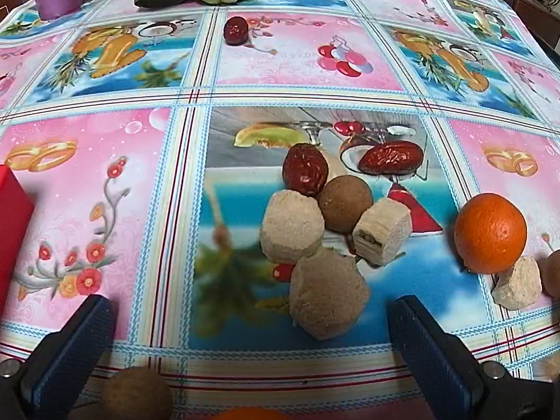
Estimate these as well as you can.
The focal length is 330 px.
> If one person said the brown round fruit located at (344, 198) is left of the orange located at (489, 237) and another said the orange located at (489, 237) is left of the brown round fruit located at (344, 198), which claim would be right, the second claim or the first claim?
the first claim
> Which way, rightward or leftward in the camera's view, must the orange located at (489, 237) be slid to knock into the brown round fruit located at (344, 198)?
leftward
